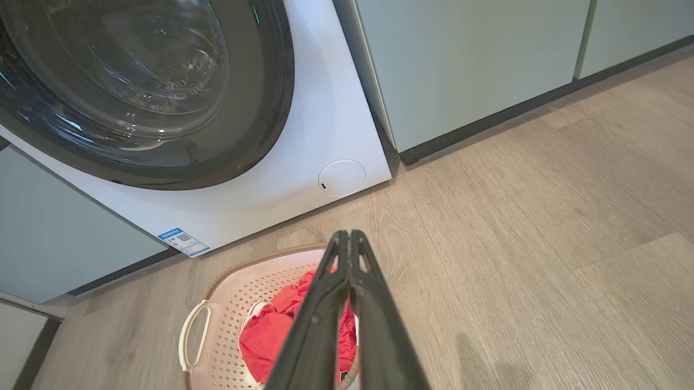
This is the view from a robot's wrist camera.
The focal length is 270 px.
Checking pixel x=602, y=235 against pixel x=245, y=249, the farther from the camera turns out to be pixel x=245, y=249.
From where the picture was taken, pixel x=583, y=317 is about 38.0 centimeters away.
The distance from pixel x=473, y=97 to pixel x=602, y=235 is 34.5 centimeters.
